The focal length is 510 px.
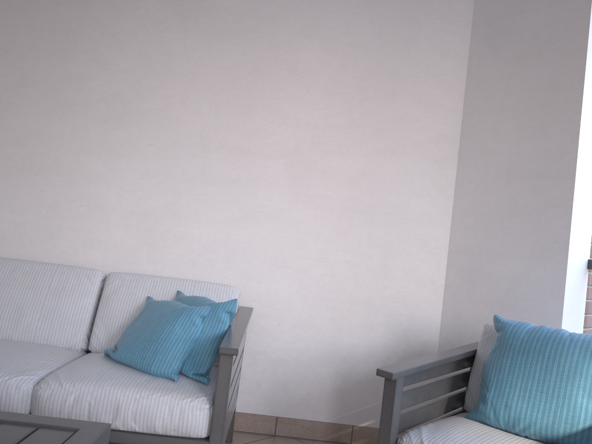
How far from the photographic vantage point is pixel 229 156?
2734 millimetres

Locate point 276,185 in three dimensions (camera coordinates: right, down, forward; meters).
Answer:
(-0.10, -0.20, 2.73)

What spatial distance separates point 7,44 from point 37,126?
0.47 metres

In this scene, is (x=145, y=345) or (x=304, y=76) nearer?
(x=145, y=345)

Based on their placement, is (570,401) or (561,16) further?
(561,16)

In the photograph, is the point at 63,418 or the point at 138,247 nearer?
the point at 63,418

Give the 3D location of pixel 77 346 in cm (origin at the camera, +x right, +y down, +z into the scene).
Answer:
(-101, 58, 237)

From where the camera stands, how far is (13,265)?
2483 mm

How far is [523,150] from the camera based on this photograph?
253cm

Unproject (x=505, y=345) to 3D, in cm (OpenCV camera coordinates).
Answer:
(80, 47, 196)

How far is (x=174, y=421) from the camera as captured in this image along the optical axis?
1.86 metres

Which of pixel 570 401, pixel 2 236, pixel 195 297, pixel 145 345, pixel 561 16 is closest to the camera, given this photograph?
pixel 570 401

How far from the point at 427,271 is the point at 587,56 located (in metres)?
1.27

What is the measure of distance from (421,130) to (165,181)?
1400mm

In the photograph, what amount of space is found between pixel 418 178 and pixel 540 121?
647mm

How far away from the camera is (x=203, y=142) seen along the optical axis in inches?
108

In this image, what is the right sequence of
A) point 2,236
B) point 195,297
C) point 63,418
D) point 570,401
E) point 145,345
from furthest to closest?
point 2,236 → point 195,297 → point 145,345 → point 570,401 → point 63,418

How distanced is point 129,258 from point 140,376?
845 millimetres

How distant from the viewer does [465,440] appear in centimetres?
173

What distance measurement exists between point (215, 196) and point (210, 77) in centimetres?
64

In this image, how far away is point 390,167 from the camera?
2.75m

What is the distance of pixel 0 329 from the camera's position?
92.3 inches

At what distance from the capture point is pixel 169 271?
270 cm
